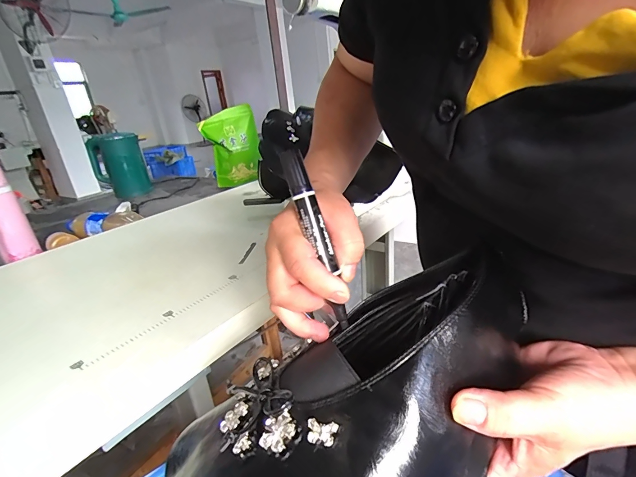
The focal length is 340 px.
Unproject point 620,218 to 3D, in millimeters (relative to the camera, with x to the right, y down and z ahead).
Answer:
(116, -8, 131)

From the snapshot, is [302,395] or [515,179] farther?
[302,395]

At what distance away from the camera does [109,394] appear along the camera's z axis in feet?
1.086

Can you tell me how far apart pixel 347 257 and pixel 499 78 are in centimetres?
14.2

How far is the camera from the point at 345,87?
36.2cm

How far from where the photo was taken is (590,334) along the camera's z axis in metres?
0.223

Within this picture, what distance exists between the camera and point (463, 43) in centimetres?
16.7

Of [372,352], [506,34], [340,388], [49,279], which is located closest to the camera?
[506,34]

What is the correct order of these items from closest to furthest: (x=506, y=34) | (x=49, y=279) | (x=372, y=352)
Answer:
(x=506, y=34) → (x=372, y=352) → (x=49, y=279)

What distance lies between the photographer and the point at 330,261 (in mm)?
246

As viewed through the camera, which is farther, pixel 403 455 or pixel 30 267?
pixel 30 267

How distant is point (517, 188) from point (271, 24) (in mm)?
1028

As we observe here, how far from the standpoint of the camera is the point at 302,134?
580 mm

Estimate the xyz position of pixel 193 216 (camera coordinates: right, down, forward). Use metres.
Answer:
(-0.287, -0.051, 0.786)

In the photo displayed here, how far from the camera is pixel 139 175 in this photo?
135.7cm

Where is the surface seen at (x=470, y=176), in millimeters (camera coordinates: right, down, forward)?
(78, -32, 175)

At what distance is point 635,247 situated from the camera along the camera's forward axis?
5.34 inches

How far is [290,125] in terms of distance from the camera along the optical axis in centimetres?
59.5

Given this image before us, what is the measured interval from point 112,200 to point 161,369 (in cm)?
112.0

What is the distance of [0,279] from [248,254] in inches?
16.14

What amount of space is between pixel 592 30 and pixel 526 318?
19.3 cm
